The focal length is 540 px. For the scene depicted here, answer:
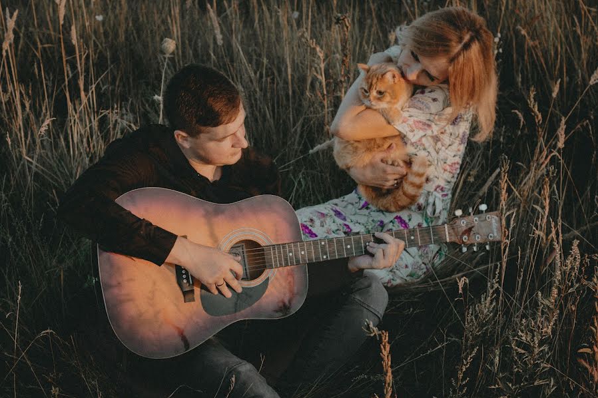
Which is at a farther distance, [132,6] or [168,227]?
[132,6]

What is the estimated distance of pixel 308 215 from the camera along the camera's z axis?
8.40 feet

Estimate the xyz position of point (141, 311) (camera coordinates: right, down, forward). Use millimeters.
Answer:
(-554, 395, 1907)

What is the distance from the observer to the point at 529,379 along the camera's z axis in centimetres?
195

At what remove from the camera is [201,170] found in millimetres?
2223

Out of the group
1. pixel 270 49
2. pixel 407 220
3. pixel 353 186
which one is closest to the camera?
pixel 407 220

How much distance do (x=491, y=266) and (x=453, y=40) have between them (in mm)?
1122

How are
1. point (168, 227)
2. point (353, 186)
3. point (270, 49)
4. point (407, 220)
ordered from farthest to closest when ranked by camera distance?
point (270, 49)
point (353, 186)
point (407, 220)
point (168, 227)

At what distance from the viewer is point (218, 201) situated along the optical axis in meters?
2.20

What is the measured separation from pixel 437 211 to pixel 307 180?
852mm

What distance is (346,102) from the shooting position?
2525 millimetres

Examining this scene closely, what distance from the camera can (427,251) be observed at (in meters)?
2.54

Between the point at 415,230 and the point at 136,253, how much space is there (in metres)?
1.04

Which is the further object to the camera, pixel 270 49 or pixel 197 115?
pixel 270 49

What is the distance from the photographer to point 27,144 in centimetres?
287

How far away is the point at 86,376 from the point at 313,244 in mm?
1018

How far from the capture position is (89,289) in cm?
238

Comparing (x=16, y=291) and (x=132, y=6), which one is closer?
(x=16, y=291)

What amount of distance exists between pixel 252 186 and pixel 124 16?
215 centimetres

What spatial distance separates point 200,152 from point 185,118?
0.15 meters

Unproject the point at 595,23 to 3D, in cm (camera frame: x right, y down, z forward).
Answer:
(178, -105, 325)

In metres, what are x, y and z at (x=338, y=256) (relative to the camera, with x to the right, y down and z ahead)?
(0.16, 0.23, 2.13)

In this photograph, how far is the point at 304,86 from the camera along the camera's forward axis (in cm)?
348
